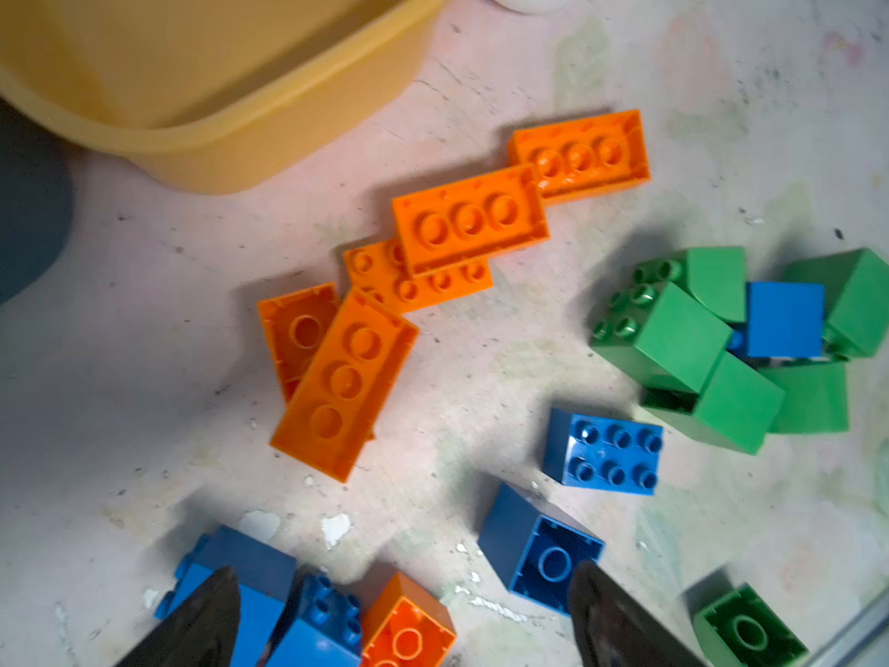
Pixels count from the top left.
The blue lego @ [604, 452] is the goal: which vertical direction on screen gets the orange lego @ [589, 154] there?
down
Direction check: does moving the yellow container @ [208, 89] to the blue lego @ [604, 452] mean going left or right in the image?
right
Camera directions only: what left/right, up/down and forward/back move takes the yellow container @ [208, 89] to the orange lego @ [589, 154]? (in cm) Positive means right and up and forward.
16.9, -1.9, 1.4
